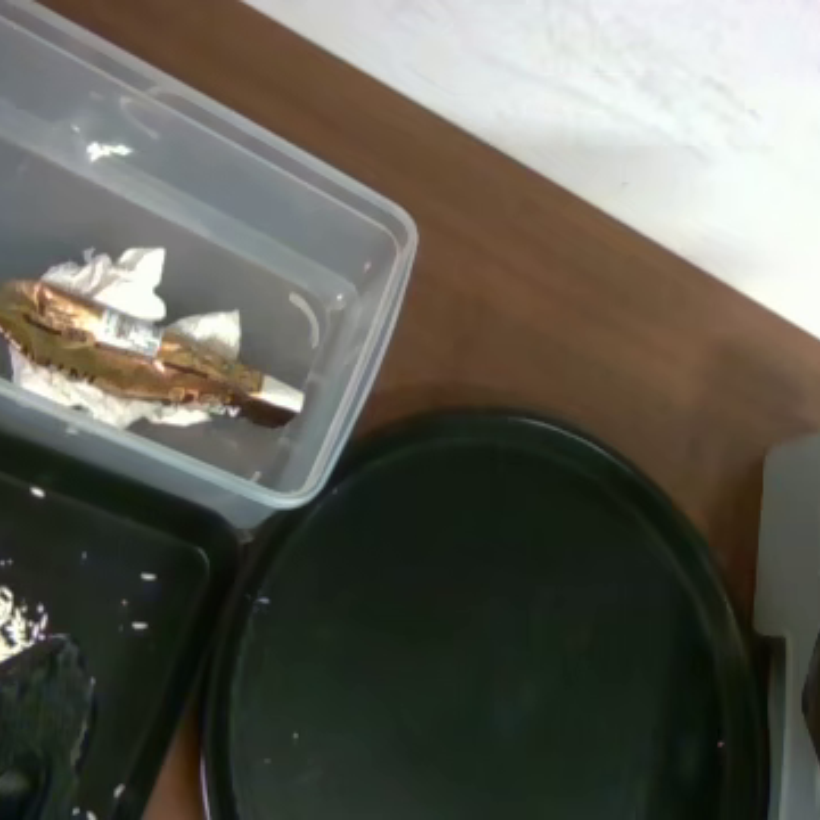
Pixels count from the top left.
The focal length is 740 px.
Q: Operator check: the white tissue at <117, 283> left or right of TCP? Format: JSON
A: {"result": "left"}
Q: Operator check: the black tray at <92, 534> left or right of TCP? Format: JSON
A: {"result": "left"}
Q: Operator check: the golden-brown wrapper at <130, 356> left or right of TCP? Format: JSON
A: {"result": "left"}
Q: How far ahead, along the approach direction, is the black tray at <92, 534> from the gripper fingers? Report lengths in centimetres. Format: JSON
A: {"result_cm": 24.1}
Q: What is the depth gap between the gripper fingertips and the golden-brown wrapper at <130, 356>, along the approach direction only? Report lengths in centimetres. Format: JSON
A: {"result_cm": 27.7}
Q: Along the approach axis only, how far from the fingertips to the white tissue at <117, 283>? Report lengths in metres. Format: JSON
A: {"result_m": 0.300}
